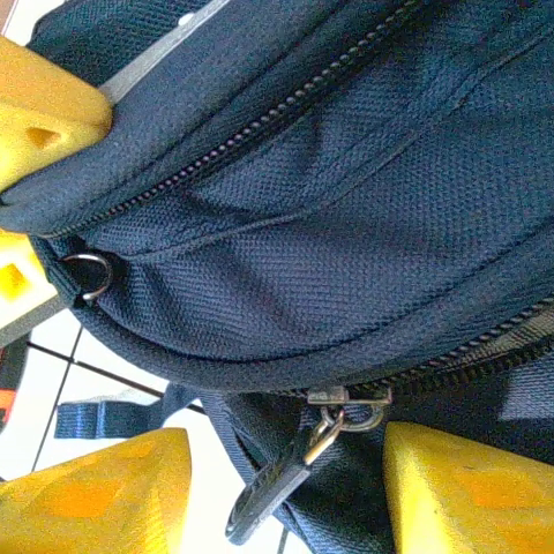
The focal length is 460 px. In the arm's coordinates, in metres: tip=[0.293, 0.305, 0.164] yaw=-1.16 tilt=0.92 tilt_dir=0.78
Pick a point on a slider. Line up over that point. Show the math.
Slider: at (349, 399)
Spot straight below the gripper: (284, 450)
Offset right in the image: about 0.017 m
Offset up in the image: about 0.009 m
Image right, in the arm's axes = (cos(yaw), sin(yaw)) = (cos(-1.16), sin(-1.16)) = (0.399, -0.917)
Image up, in the arm's axes = (-sin(yaw), cos(yaw)) = (0.917, 0.399)
Move = offset right * image right + offset up * image up = 0.017 * (0.399, -0.917) + 0.009 * (0.917, 0.399) = (0.015, -0.012) m
Target = tip + move = (0.293, 0.305) + (0.015, -0.012) = (0.308, 0.293) m
Length of the move = sqrt(0.015^2 + (-0.012)^2) = 0.019 m
Lined up to begin with (within 0.02 m)? 0.019 < 0.02, so yes
